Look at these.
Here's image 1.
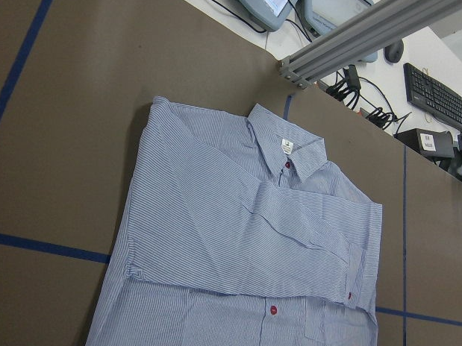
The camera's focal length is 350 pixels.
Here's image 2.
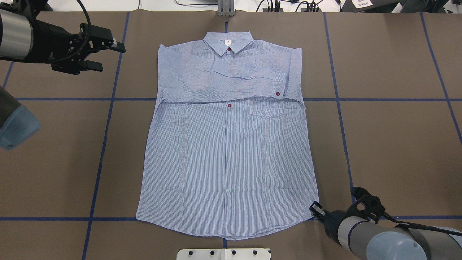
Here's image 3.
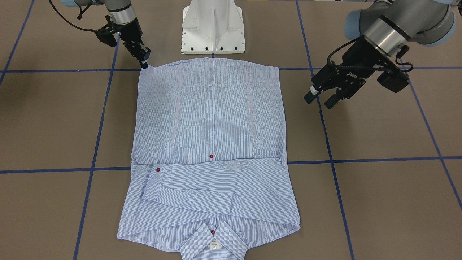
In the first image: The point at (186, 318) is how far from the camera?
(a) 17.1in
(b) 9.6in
(a)
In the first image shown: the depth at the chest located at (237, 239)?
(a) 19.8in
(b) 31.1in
(a)
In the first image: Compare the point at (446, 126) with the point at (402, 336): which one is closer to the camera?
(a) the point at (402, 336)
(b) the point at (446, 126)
(a)
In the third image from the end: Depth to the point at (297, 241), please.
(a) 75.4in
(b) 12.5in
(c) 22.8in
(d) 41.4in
(c)
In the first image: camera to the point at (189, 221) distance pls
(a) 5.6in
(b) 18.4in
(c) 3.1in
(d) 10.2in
(b)
